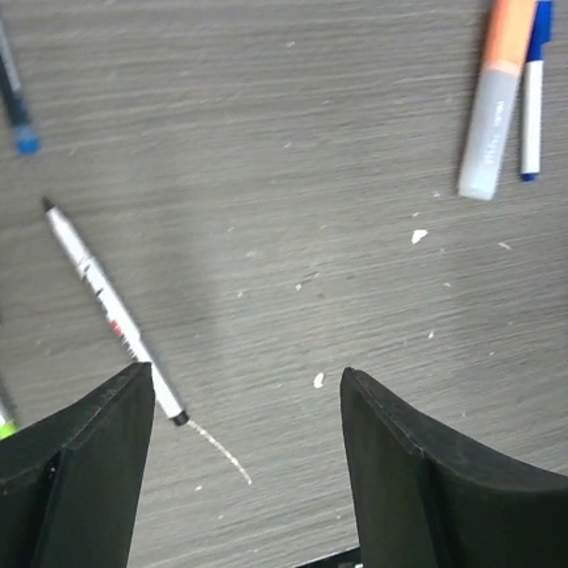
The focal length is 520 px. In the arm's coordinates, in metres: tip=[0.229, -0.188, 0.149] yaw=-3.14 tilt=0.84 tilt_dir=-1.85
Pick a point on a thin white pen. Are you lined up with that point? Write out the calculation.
Thin white pen: pixel (87, 266)
Going straight down, the gripper lands at: (174, 328)
Error right in the image ≈ -0.044 m
Error up in the image ≈ 0.032 m
Image right, in the arm's axes = (cos(yaw), sin(yaw)) = (cos(-3.14), sin(-3.14)) = (-1.000, -0.002)
Image up, in the arm's axes = (-sin(yaw), cos(yaw)) = (0.002, -1.000)
Move = error right × image right + error up × image up = -0.044 × (-1.000, -0.002) + 0.032 × (0.002, -1.000) = (0.044, -0.032) m
Goal = tip + move = (0.229, -0.188) + (0.044, -0.032) = (0.273, -0.220) m
Distance to move = √(0.044² + (-0.032)²) = 0.054 m
Lined up (within 0.02 m)? 0.054 ≥ 0.02, so no
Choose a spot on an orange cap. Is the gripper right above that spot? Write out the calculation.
Orange cap: pixel (513, 33)
Going straight down, the gripper lands at: (174, 328)
Error right in the image ≈ 0.189 m
Error up in the image ≈ 0.170 m
Image right, in the arm's axes = (cos(yaw), sin(yaw)) = (cos(-3.14), sin(-3.14)) = (-1.000, -0.002)
Image up, in the arm's axes = (-sin(yaw), cos(yaw)) = (0.002, -1.000)
Move = error right × image right + error up × image up = 0.189 × (-1.000, -0.002) + 0.170 × (0.002, -1.000) = (-0.189, -0.170) m
Goal = tip + move = (0.229, -0.188) + (-0.189, -0.170) = (0.040, -0.358) m
Distance to move = √((-0.189)² + (-0.170)²) = 0.254 m
Lined up (within 0.02 m)? 0.254 ≥ 0.02, so no
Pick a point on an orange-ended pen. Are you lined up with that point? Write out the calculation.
Orange-ended pen: pixel (481, 165)
Going straight down, the gripper lands at: (174, 328)
Error right in the image ≈ 0.178 m
Error up in the image ≈ 0.096 m
Image right, in the arm's axes = (cos(yaw), sin(yaw)) = (cos(-3.14), sin(-3.14)) = (-1.000, -0.002)
Image up, in the arm's axes = (-sin(yaw), cos(yaw)) = (0.002, -1.000)
Move = error right × image right + error up × image up = 0.178 × (-1.000, -0.002) + 0.096 × (0.002, -1.000) = (-0.178, -0.096) m
Goal = tip + move = (0.229, -0.188) + (-0.178, -0.096) = (0.051, -0.284) m
Distance to move = √((-0.178)² + (-0.096)²) = 0.202 m
Lined up (within 0.02 m)? 0.202 ≥ 0.02, so no
